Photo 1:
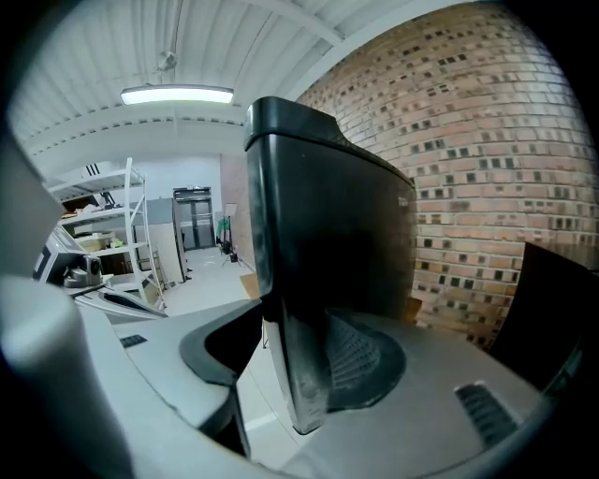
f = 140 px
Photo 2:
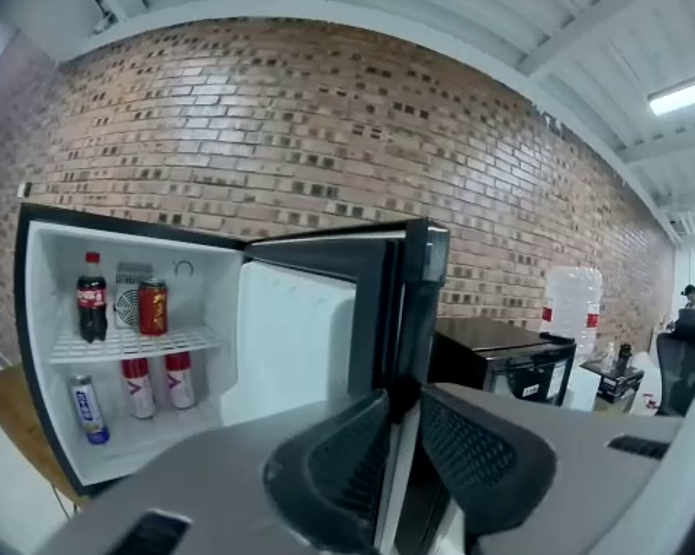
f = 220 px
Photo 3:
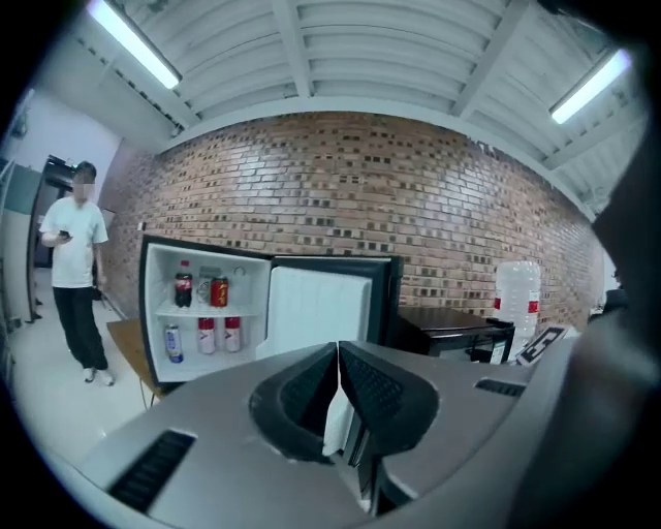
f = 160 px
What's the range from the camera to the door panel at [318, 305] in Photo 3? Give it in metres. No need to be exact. That's 0.3 m.
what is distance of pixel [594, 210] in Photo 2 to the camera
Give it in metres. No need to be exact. 1.0 m from the camera.
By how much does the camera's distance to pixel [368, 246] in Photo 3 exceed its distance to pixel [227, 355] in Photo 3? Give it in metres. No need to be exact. Estimated 0.4 m.
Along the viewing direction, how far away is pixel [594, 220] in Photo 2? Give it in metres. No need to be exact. The camera is 1.0 m from pixel [594, 220] in Photo 2.
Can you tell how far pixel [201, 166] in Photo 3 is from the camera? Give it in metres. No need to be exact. Depth: 1.1 m.
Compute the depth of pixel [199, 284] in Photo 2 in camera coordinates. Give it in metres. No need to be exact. Maybe 0.6 m.
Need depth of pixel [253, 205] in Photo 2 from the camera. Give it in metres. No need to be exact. Roughly 0.8 m.
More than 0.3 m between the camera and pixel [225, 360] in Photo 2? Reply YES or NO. YES
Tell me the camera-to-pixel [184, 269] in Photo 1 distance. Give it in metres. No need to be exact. Estimated at 2.7 m.
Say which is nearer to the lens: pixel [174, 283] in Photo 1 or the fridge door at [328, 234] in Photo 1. It's the fridge door at [328, 234] in Photo 1.
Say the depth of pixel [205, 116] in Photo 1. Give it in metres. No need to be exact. Its depth is about 1.5 m.
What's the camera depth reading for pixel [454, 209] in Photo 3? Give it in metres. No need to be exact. About 0.9 m.
